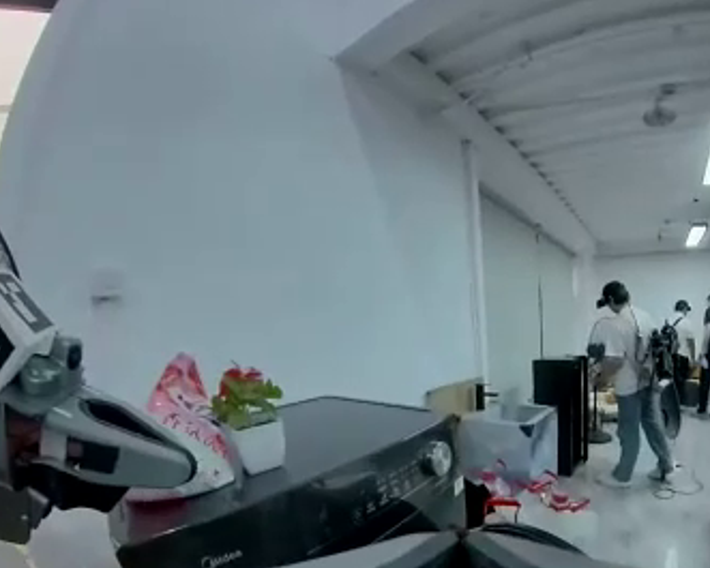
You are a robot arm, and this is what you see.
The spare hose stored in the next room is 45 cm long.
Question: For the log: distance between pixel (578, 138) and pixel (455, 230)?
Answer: 1.42 m

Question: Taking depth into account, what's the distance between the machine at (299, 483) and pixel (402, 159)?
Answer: 1.73 m

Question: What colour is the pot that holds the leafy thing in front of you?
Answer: The pot is white.

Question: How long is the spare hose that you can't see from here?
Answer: The spare hose is 45 cm long.

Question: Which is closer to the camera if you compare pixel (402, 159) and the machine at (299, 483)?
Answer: the machine at (299, 483)

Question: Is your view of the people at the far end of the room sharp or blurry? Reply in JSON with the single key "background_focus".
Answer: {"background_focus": "blurry"}

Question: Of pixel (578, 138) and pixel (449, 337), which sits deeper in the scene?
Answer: pixel (578, 138)

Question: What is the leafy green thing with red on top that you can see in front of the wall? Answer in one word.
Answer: Plant

